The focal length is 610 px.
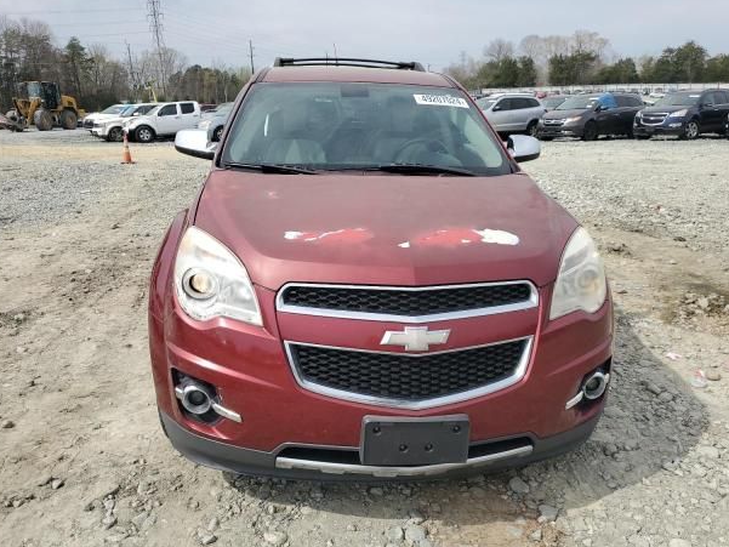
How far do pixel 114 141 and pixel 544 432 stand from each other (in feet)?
90.6

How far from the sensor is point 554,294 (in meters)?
2.31

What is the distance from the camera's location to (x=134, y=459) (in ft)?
9.27

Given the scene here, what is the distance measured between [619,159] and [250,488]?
13771 mm

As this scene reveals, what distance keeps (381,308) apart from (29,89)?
41.7 m

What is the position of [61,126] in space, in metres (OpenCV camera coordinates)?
(-19.23, -9.31, 39.13)

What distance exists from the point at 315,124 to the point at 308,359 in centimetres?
187

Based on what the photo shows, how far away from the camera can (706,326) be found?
438 centimetres

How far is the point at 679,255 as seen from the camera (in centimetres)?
616

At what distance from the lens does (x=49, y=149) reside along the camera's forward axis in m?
21.0

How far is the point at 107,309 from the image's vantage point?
4.75 meters

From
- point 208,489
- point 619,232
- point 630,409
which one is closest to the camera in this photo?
point 208,489

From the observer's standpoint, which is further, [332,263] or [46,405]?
[46,405]

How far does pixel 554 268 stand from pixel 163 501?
1.85 meters

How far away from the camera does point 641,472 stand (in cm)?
276

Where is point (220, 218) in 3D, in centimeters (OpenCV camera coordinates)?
(-60, -23, 255)

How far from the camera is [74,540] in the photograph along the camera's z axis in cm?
233

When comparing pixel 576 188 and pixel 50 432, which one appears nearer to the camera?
pixel 50 432

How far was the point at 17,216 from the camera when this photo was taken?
8384mm

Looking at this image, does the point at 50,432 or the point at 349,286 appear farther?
the point at 50,432

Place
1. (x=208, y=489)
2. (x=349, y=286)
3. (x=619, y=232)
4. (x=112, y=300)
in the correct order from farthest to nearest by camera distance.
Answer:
(x=619, y=232)
(x=112, y=300)
(x=208, y=489)
(x=349, y=286)

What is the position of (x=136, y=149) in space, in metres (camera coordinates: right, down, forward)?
(-7.85, -4.26, 21.20)

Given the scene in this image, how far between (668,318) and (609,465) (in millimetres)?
2133
